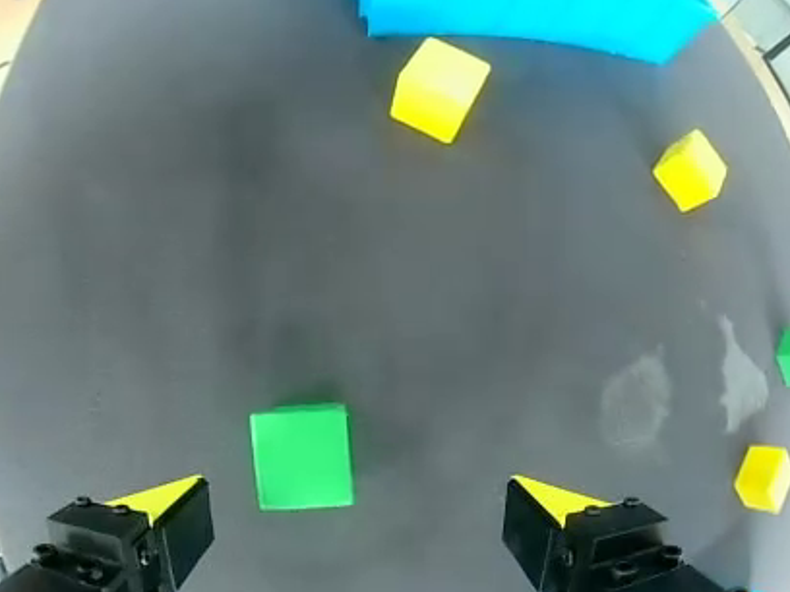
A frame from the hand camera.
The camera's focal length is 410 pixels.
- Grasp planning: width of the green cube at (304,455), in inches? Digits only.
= 1.2
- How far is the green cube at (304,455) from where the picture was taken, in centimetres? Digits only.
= 11.5
